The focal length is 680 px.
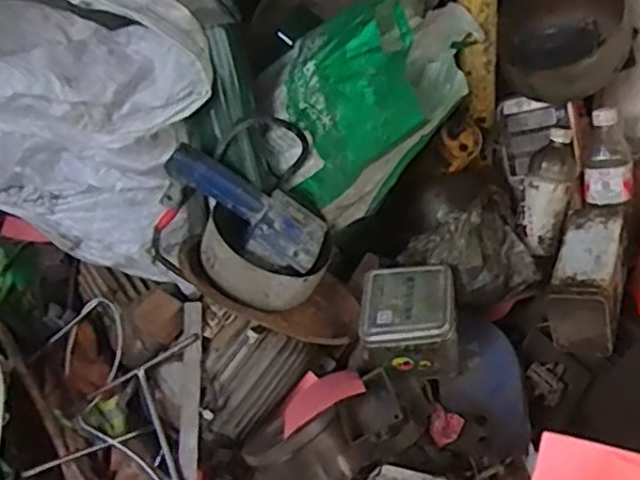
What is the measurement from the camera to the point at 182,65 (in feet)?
2.65

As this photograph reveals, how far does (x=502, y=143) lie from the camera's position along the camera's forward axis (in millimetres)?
969

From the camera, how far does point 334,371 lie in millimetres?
969

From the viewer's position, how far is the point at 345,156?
31.71 inches

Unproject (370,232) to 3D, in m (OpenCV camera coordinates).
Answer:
(0.093, -0.013, 1.209)

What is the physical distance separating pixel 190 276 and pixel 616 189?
58.8cm

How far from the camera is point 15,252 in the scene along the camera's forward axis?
1169 millimetres

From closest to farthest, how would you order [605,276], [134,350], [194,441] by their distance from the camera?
[605,276]
[194,441]
[134,350]

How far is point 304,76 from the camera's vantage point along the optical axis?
0.84 metres

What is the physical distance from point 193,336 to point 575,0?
0.70m

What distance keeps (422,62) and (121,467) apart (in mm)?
645

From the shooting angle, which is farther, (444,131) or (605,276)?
(444,131)

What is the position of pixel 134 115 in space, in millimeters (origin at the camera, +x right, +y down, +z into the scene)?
(-221, -149, 861)

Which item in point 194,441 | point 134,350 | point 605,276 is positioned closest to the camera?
point 605,276

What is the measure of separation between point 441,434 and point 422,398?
55 millimetres

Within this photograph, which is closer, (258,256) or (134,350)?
(258,256)

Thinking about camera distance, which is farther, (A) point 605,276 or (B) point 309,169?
(B) point 309,169

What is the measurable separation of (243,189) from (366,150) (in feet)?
0.59

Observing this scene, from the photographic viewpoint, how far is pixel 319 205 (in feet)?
2.97

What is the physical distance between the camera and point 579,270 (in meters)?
0.81

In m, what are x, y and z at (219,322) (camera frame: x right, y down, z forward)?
(-0.128, 0.108, 0.891)

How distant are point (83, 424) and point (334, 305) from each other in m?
0.38

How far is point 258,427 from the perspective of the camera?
0.93 metres
